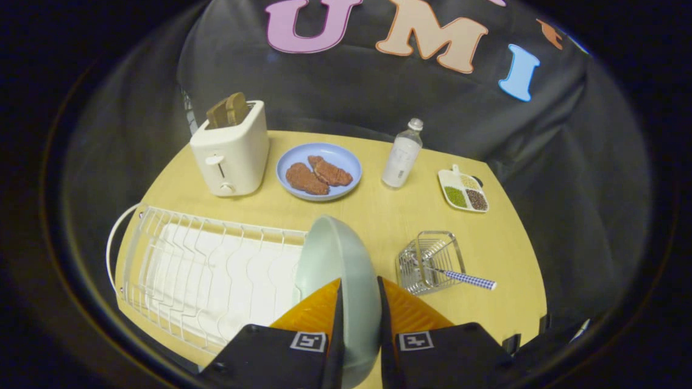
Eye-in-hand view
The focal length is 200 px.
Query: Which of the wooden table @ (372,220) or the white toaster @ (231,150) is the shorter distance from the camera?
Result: the white toaster
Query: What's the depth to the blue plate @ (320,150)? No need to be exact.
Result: 53 cm
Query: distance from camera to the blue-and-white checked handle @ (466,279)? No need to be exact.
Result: 21 cm
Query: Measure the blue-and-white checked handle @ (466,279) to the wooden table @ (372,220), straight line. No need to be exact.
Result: 23 cm
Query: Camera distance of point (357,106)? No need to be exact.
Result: 66 cm
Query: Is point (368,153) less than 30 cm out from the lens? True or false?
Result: false
